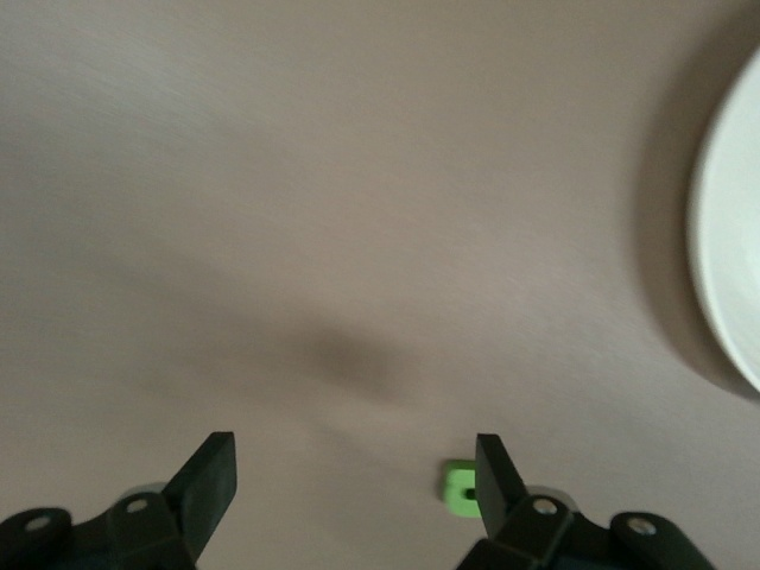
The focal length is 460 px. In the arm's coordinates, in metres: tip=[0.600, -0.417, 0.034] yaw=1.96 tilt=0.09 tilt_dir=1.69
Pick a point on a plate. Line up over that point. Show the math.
Plate: at (724, 210)
Spot straight below the gripper: (352, 421)
Gap right in the picture ≈ 0.159 m
Gap up in the picture ≈ 0.088 m
Picture right, in the arm's axes = (cos(yaw), sin(yaw)) = (cos(1.96), sin(1.96)) = (-0.379, 0.925)
Picture up, in the arm's axes = (-sin(yaw), cos(yaw)) = (-0.925, -0.379)
Move = gap right * picture right + gap up * picture up = 0.159 * (-0.379, 0.925) + 0.088 * (-0.925, -0.379) = (-0.142, 0.114) m
Goal = tip + move = (0.600, -0.417) + (-0.142, 0.114) = (0.458, -0.303) m
Length of the move = sqrt((-0.142)^2 + 0.114^2) = 0.182 m
Lined up to begin with (within 0.02 m)? 0.182 >= 0.02, so no
